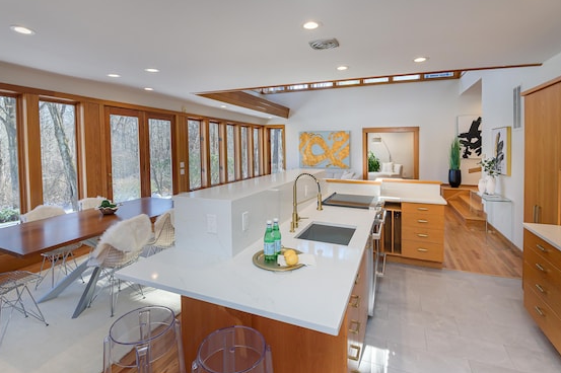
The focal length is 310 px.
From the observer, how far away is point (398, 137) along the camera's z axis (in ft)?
36.3

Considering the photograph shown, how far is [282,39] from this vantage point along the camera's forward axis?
2.67 metres

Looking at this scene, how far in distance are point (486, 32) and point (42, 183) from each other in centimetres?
488

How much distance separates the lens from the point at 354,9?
84.1 inches

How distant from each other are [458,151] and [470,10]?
656 cm

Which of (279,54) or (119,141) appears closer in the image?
(279,54)

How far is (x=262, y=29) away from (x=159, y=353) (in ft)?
7.51

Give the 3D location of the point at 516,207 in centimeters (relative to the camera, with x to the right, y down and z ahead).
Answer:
(313, 28, 432)

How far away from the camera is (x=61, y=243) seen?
2351mm

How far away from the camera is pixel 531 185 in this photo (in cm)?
320

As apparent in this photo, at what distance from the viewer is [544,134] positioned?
2.88 m

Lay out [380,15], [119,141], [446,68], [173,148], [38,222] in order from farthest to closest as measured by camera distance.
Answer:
[173,148]
[119,141]
[446,68]
[38,222]
[380,15]

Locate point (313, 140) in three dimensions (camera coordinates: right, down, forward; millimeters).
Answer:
(959, -1342, 9283)

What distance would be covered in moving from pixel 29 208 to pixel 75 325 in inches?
76.7

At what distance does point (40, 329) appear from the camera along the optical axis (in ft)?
7.97

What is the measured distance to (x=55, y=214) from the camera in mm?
3388

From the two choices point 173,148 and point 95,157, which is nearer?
point 95,157

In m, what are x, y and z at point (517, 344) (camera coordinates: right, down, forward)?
(1.73, 1.16, 2.35)

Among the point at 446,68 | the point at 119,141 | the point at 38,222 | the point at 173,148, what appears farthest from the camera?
the point at 173,148

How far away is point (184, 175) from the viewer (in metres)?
6.07

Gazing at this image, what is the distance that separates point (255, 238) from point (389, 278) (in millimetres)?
2207

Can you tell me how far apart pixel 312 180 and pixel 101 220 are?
220cm

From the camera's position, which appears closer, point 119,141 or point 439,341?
point 439,341
